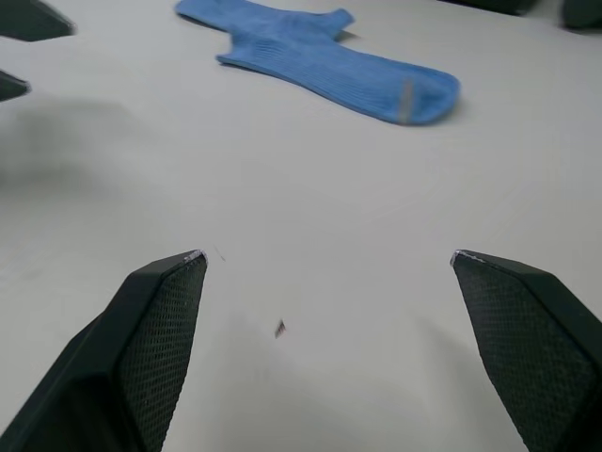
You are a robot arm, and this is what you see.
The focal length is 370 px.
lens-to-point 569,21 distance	38 centimetres
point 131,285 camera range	7 centimetres
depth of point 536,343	7 centimetres
